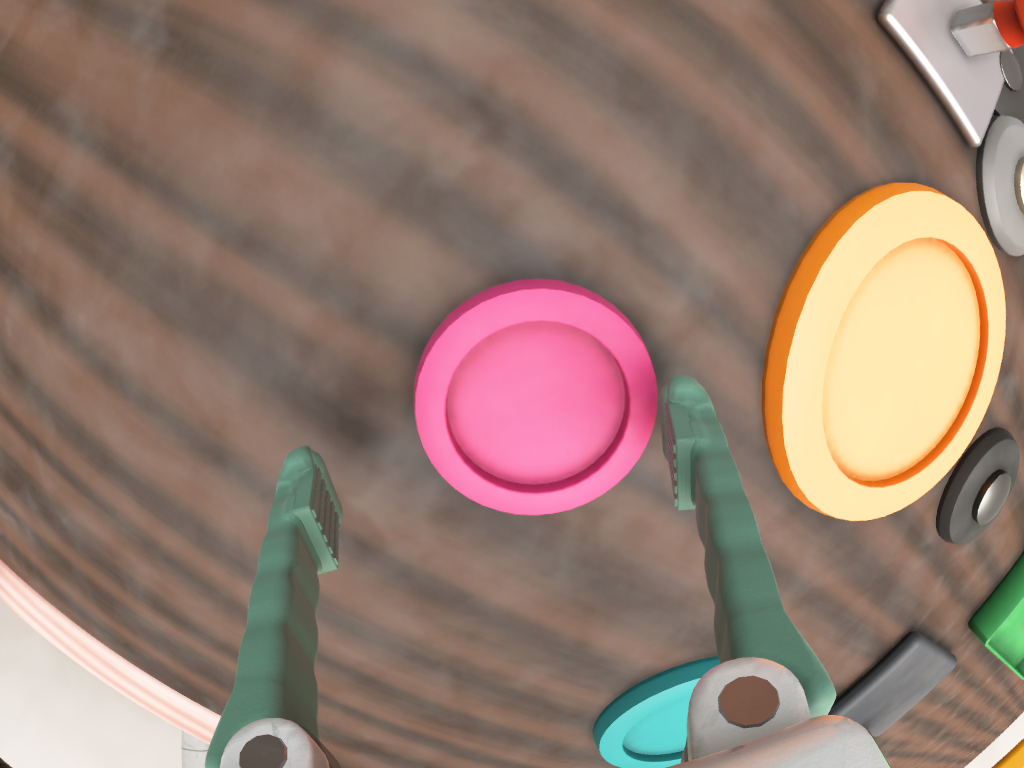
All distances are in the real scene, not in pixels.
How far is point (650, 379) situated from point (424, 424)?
0.09m

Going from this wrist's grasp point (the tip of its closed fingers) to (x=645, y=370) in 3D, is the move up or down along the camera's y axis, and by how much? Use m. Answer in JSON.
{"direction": "up", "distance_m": 0.029}

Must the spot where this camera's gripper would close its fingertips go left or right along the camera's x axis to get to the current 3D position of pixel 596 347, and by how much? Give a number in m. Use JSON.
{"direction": "right", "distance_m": 0.038}

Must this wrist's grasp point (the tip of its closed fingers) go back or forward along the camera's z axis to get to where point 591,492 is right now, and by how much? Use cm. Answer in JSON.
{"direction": "forward", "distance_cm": 2.1}

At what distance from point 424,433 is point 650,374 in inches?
3.45

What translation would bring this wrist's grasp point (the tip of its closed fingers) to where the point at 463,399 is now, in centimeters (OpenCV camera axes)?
(-1.2, -1.9, 1.3)

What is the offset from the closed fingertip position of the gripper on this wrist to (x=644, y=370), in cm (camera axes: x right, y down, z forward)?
(5.6, -2.9, 0.5)

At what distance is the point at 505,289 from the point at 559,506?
0.294ft

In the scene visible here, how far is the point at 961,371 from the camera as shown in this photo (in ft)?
0.64

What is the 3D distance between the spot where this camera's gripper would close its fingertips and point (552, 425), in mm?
30

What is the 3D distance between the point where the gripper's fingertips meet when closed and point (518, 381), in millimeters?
29

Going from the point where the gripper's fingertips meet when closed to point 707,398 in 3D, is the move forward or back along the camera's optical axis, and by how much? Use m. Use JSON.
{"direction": "back", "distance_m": 0.022}

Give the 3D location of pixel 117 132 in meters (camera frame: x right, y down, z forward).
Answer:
(-0.171, -0.109, 0.147)

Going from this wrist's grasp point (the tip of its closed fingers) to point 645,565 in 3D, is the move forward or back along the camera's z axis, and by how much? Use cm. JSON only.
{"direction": "forward", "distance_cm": 5.4}

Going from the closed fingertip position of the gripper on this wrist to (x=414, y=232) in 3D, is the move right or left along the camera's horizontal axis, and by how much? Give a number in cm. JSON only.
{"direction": "left", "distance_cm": 2.9}

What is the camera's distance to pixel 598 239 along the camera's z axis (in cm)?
17.6

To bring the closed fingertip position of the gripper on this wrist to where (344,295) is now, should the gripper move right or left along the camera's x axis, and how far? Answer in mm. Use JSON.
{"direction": "left", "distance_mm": 57}

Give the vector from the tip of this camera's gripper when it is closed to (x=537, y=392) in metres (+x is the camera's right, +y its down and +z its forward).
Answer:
(0.016, -0.021, 0.013)

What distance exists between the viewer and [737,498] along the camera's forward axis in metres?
0.11

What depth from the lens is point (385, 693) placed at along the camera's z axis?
0.844 ft
